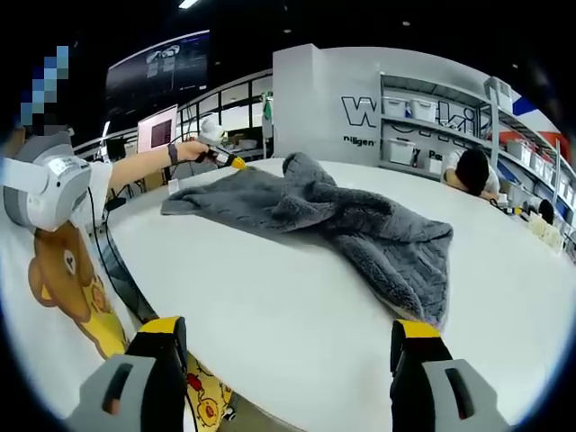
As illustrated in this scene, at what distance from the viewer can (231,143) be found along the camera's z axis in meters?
2.881

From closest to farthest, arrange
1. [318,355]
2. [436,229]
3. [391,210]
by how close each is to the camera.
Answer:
[318,355]
[391,210]
[436,229]

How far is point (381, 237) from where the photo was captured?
243 mm

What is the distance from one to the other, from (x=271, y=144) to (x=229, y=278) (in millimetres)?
2842

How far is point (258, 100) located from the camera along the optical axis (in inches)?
127.14

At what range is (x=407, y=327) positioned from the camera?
0.079 m

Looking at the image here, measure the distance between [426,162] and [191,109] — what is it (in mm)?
5798

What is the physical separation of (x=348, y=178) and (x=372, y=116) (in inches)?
84.86

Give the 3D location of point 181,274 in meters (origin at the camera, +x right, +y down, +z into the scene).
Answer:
(-0.140, 0.055, 0.214)

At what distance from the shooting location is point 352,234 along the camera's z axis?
0.807 feet

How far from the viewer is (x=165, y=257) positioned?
9.61 inches

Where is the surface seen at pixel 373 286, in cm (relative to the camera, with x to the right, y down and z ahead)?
(9.2, 6.1, 18.9)

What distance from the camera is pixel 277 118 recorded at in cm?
265.0

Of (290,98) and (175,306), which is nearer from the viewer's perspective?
(175,306)

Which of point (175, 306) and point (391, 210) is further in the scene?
point (391, 210)

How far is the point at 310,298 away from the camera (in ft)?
0.599

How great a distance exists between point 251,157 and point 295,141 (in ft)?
2.342

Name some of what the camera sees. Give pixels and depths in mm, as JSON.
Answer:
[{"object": "white round table", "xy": [270, 306], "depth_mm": 174}, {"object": "dark grey fluffy towel", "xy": [360, 226], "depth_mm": 242}]
